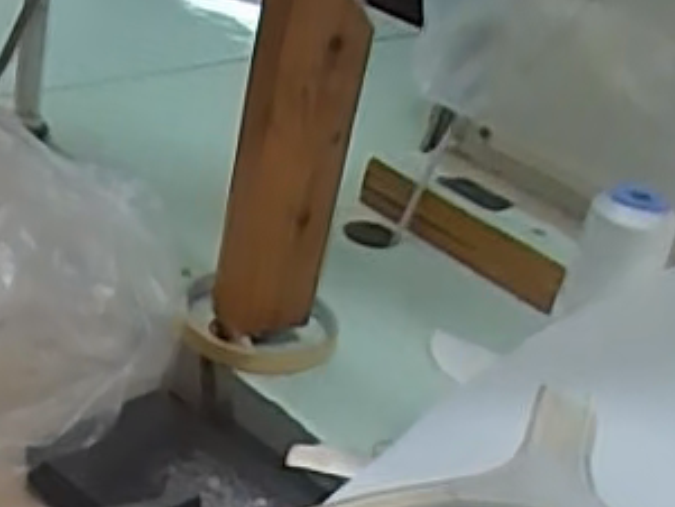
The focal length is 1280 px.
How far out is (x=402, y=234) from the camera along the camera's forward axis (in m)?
0.746

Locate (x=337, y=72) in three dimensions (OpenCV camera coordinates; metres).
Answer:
(-0.001, -0.077, 0.560)

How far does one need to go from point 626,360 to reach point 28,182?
0.280m

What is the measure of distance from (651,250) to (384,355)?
138mm

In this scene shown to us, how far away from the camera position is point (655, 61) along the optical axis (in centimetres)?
70.6

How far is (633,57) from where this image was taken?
2.309ft

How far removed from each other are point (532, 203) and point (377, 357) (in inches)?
6.93

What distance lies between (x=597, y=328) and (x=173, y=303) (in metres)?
0.194

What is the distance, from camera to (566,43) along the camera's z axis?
0.705 meters

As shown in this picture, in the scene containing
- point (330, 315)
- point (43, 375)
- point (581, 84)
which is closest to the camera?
point (43, 375)

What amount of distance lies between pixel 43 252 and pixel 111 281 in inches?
1.42

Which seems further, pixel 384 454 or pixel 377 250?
pixel 377 250

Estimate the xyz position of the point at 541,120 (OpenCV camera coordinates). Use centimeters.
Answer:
(11.3, -7.3, 74.1)

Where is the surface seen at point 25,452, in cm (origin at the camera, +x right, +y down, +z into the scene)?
(-13.3, 8.4, 53.4)

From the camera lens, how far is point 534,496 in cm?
54.8

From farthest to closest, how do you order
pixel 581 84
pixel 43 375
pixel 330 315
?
pixel 581 84 > pixel 330 315 > pixel 43 375

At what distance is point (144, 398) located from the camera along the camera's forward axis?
59.0 cm

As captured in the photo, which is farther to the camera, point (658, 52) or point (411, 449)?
point (658, 52)

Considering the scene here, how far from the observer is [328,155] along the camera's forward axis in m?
0.594

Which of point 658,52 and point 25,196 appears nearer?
point 25,196

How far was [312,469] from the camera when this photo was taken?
558 millimetres

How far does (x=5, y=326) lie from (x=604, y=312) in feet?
0.856

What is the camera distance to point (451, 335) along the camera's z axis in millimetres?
657
